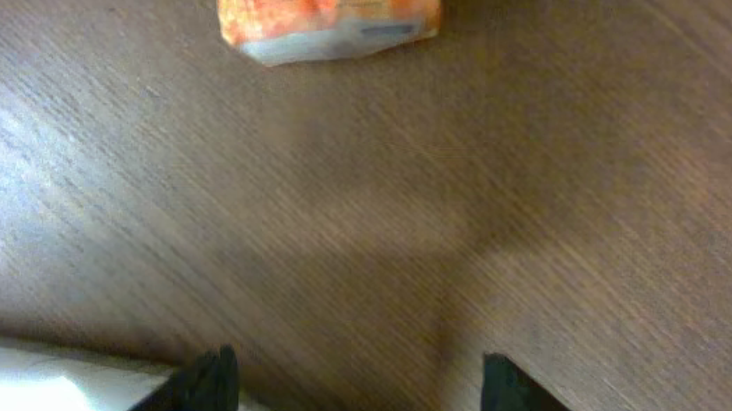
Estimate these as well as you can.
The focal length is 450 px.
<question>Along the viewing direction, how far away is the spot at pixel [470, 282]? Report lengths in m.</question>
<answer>~0.123 metres</answer>
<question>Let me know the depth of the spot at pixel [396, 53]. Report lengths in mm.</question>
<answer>~121 millimetres</answer>
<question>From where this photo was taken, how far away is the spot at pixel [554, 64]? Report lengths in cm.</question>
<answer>~11.5 centimetres</answer>
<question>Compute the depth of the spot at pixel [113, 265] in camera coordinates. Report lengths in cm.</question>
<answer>~14.1 centimetres</answer>
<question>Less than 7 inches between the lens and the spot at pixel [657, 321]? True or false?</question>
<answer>true</answer>
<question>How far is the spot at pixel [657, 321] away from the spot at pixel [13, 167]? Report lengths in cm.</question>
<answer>~19.7 centimetres</answer>
